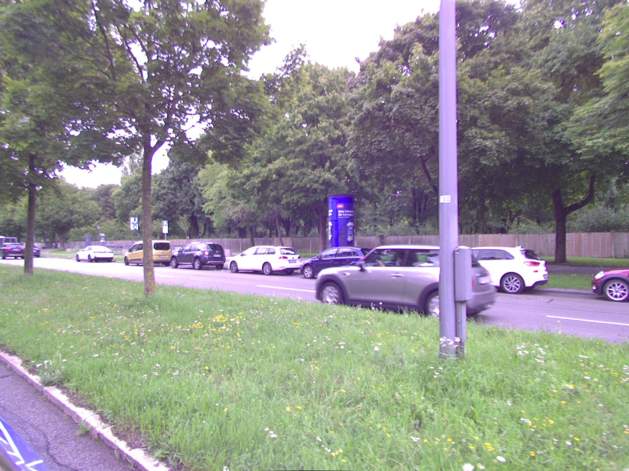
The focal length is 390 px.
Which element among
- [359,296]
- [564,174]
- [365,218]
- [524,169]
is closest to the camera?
[359,296]

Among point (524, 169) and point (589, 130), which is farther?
point (524, 169)

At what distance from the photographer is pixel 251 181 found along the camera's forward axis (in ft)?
89.0

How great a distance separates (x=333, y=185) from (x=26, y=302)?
18.7 meters

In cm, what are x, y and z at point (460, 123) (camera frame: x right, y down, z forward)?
(135, -101, 362)

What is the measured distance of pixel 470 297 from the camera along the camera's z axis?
6620 millimetres

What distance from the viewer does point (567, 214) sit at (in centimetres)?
2052

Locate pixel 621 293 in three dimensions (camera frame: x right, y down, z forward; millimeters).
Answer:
(8209, 1493, 10497)

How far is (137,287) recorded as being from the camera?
11293 millimetres

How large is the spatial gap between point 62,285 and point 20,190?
3.16 metres

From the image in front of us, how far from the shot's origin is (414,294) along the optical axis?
7.24 metres

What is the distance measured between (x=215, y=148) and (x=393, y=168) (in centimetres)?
1145

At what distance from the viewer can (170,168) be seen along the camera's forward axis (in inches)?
2612

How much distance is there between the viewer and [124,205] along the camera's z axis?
79.7 meters

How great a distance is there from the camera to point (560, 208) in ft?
67.8

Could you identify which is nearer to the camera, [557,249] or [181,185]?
[557,249]

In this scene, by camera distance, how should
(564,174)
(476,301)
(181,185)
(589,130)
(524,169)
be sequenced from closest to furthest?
(476,301) → (589,130) → (524,169) → (564,174) → (181,185)

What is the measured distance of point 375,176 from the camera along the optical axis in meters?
17.6

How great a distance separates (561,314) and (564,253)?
14.4m

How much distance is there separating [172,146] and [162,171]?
211ft

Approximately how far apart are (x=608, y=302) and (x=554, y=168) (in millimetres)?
9902

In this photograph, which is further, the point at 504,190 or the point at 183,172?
the point at 183,172

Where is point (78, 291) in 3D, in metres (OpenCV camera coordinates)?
(-6.37, 1.46, 10.57)
